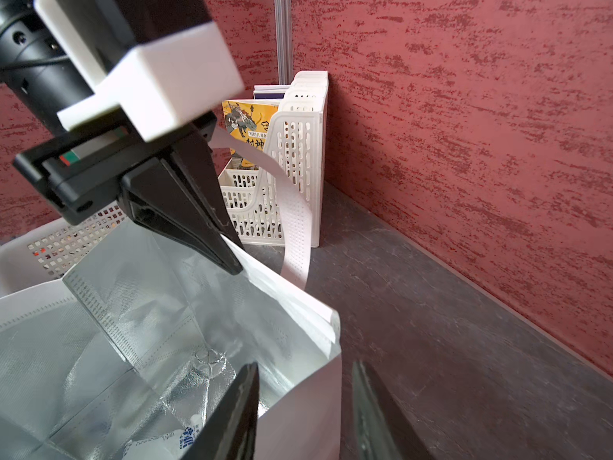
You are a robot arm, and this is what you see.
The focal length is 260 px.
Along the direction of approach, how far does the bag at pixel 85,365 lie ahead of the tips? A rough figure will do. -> 11 cm forward.
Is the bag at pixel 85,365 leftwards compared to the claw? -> Yes
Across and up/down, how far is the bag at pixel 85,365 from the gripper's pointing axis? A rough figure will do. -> 21 cm left, 14 cm down.
